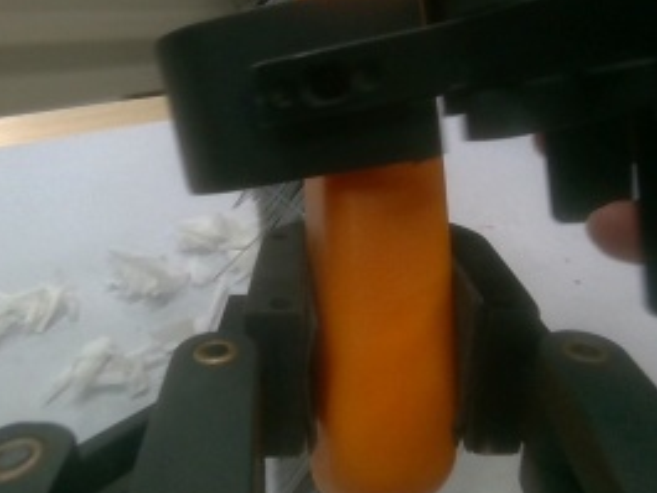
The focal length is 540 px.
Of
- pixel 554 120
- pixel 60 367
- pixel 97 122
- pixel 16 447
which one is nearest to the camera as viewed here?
pixel 16 447

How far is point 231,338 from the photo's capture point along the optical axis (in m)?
0.074

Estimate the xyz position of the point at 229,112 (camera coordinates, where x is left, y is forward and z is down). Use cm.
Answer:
(1.6, 8.7, -2.2)

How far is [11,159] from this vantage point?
1.113ft

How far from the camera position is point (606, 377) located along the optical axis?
0.219 feet

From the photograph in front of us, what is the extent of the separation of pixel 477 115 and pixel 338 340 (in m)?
0.040

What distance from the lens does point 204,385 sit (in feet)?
0.213

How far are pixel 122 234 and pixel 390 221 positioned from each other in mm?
242

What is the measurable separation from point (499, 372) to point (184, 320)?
18.8cm

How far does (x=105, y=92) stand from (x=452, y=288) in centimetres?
160.9

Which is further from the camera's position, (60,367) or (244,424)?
(60,367)

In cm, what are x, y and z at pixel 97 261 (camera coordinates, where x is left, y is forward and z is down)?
(11.6, 26.9, 0.7)

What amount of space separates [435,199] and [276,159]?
2.7cm

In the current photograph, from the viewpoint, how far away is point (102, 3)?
54.05 inches

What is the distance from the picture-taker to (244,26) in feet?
0.277

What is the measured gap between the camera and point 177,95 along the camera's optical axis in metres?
0.089

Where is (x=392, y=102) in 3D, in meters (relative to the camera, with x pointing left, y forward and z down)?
(-0.008, 0.068, -0.018)

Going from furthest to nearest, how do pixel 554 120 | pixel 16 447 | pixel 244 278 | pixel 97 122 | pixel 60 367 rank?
1. pixel 97 122
2. pixel 244 278
3. pixel 60 367
4. pixel 554 120
5. pixel 16 447

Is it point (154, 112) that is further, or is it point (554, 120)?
point (154, 112)

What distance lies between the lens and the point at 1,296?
0.239 meters

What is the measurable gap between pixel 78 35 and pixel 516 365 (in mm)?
1568

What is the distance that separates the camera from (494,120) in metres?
0.080

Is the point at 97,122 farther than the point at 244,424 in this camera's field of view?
Yes
